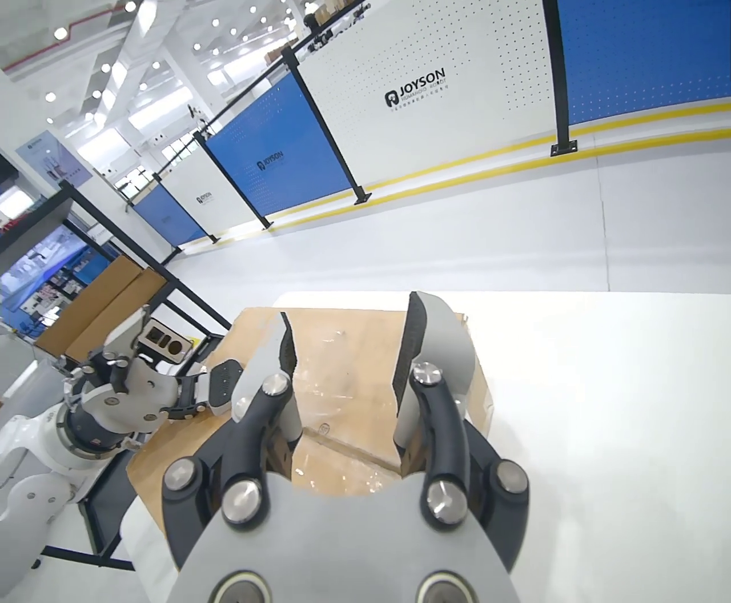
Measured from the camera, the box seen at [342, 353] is 0.253 m away.
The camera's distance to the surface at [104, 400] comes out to 0.231 m.
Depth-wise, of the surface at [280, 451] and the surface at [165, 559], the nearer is the surface at [280, 451].
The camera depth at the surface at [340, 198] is 2.728 m.
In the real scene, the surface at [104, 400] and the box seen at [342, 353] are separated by 0.207 m, point to point.
